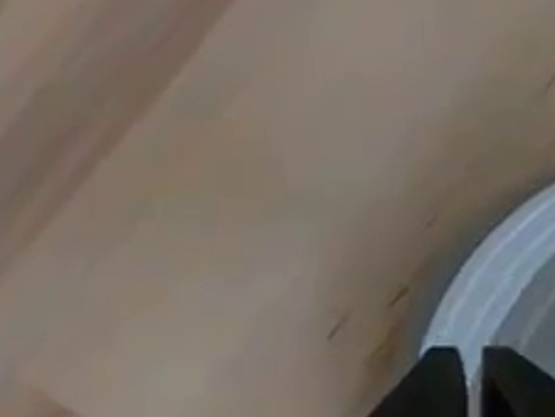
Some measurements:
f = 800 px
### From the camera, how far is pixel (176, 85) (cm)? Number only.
25.4

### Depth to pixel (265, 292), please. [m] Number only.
0.264

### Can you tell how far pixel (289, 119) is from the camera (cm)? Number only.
25.9

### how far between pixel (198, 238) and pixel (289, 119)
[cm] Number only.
4.7

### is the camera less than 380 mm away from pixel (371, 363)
Yep

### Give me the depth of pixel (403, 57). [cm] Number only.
26.0

